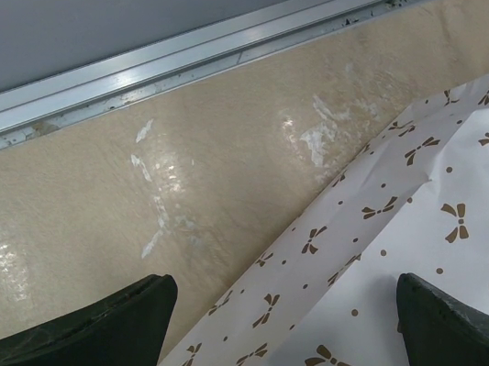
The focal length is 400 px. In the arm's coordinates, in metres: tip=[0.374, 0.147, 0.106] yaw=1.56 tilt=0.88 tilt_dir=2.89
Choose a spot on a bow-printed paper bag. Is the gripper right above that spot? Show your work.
Bow-printed paper bag: pixel (463, 205)
Going straight down, the gripper lands at: (247, 258)
Offset right in the image ≈ 0.076 m
Offset up in the image ≈ 0.029 m
Image right, in the arm's axes = (cos(yaw), sin(yaw)) = (cos(1.56), sin(1.56)) = (0.011, 1.000)
Image up, in the arm's axes = (-sin(yaw), cos(yaw)) = (-1.000, 0.011)
Move = offset right × image right + offset up × image up = 0.076 × (0.011, 1.000) + 0.029 × (-1.000, 0.011) = (-0.028, 0.076) m
New position = tip + move = (0.374, 0.147) + (-0.028, 0.076) = (0.346, 0.223) m
Distance to move = √((-0.028)² + 0.076²) = 0.081 m
Lined up (within 0.02 m)? 0.081 ≥ 0.02, so no
